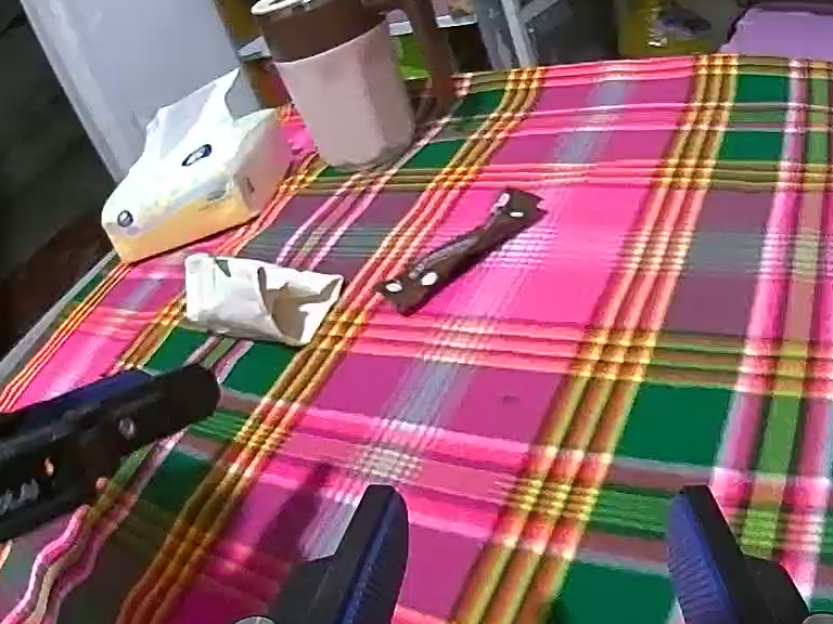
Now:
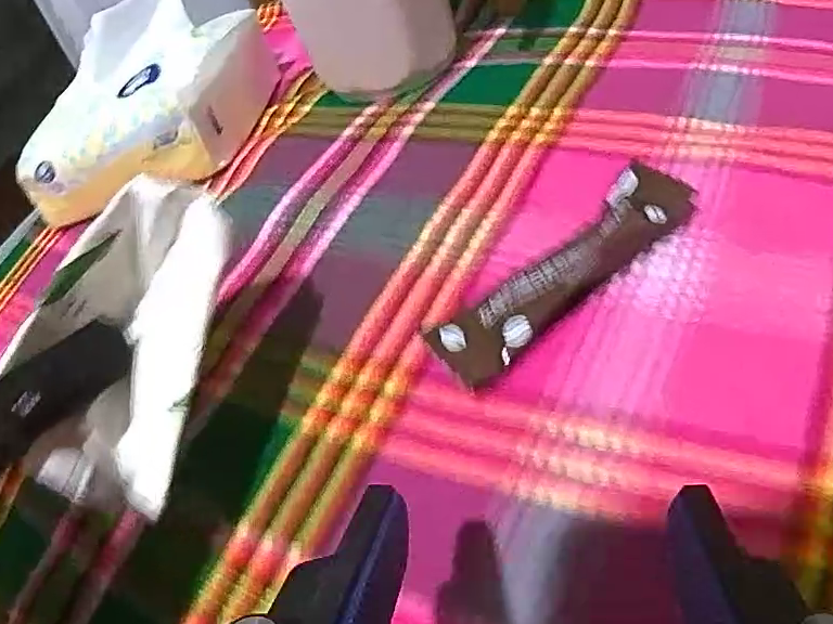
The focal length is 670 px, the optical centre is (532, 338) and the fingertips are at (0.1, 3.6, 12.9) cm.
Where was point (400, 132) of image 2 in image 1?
[374, 187]
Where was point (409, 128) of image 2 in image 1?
[380, 184]
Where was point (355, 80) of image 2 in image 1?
[345, 158]
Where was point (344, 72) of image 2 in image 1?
[337, 152]
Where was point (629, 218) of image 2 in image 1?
[499, 220]
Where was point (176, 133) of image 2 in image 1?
[224, 191]
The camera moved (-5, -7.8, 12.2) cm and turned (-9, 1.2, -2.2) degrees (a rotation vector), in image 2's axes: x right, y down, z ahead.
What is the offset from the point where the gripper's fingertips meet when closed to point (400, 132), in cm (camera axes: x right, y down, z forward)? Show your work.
Same point in image 1: (374, 187)
Lens distortion: small
Corrected for the turn = (374, 187) rotated by (9, -1.2, 2.2) degrees = (359, 64)
Disparity in y = 64 - 132 = -68 px
Pixels from centre = 64 - 338 = -274 px
Depth = (focal length * move down - pixels from centre * move ahead) / disparity = (670 * (-7.8) - (-274) * 12.2) / (-68) = (-5226 - (-3342.8)) / (-68) = -1883.2 / (-68) = 27.7 cm
Right of the camera ~ -5.7 cm
Down from the camera ~ -9.0 cm
From the fingertips = (right, down, depth) - fingertips = (-5.7, -9.0, 27.7) - (0.1, 3.6, 12.9) = (-5.8, -12.6, 14.8) cm
Between the fingers? no
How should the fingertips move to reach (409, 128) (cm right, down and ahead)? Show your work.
Same point in image 1: (380, 184)
Lens distortion: small
Corrected for the turn = (380, 184) rotated by (9, -1.2, 2.2) degrees = (365, 60)
Disparity in y = 60 - 128 = -68 px
Pixels from centre = 60 - 338 = -278 px
Depth = (focal length * move down - pixels from centre * move ahead) / disparity = (670 * (-7.8) - (-278) * 12.2) / (-68) = (-5226 - (-3391.6)) / (-68) = -1834.4 / (-68) = 27.0 cm
Right of the camera ~ -5.2 cm
Down from the camera ~ -9.0 cm
From the fingertips = (right, down, depth) - fingertips = (-5.2, -9.0, 27.0) - (0.1, 3.6, 12.9) = (-5.3, -12.6, 14.1) cm
Between the fingers? no
